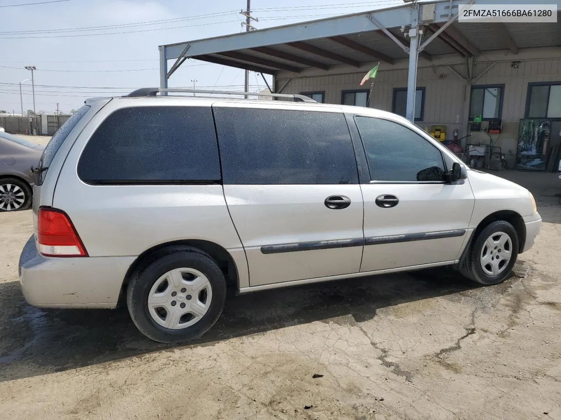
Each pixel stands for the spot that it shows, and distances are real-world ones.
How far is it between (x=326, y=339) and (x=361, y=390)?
2.15 ft

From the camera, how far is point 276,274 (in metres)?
3.34

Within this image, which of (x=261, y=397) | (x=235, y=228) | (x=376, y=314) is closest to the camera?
(x=261, y=397)

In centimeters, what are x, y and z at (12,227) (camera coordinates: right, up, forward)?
(-397, -26, 643)

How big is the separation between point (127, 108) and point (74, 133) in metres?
0.39

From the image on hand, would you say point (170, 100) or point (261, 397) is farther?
point (170, 100)

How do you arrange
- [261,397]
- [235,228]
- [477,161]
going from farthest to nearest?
[477,161], [235,228], [261,397]

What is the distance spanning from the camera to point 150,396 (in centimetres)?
252

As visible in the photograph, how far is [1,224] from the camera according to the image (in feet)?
21.9

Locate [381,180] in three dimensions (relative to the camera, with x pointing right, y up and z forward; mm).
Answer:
(843, 251, 3629)

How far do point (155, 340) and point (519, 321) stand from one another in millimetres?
2896

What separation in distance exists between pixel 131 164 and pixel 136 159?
0.17 ft

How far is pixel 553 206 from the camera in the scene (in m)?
8.46

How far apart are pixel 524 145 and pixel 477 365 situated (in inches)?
515

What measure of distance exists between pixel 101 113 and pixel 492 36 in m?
12.2

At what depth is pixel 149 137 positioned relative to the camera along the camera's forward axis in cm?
299

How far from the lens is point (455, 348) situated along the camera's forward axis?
3129mm

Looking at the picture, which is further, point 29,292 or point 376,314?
point 376,314

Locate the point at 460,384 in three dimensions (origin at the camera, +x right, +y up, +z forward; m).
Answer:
(1.11, -1.08, 2.67)

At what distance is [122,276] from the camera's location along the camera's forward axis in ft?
9.45

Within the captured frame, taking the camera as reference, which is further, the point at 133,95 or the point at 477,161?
the point at 477,161

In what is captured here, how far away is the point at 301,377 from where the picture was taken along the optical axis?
2727 mm

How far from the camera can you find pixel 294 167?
3340 millimetres
